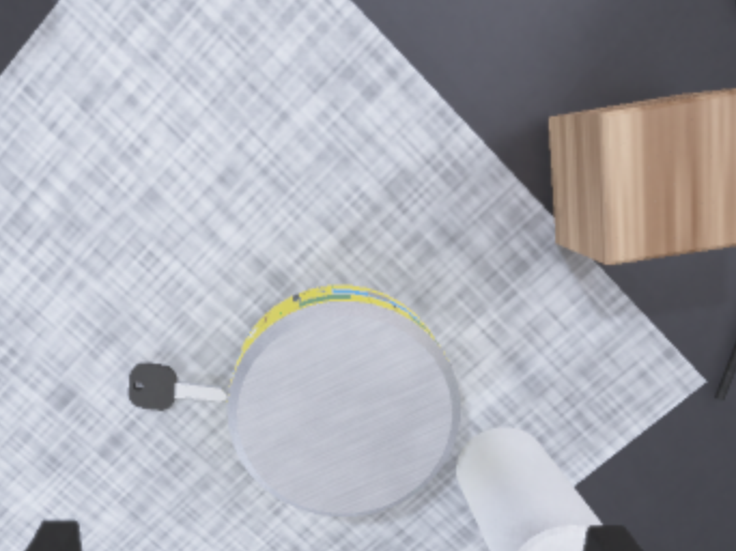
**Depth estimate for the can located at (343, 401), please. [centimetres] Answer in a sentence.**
The depth is 23.5 centimetres.

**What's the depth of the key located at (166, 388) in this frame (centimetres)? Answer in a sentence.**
I'd estimate 26.0 centimetres.

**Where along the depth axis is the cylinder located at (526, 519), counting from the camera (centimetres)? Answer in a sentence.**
The depth is 21.9 centimetres.

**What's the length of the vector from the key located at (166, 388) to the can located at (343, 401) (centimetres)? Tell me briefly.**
Estimated: 7.8 centimetres.

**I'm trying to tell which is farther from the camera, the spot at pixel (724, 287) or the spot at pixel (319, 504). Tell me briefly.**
Probably the spot at pixel (724, 287).

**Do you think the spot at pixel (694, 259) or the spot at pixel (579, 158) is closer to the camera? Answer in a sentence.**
It's the spot at pixel (579, 158).

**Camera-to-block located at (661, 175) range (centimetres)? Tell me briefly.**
Maybe 21.8 centimetres.

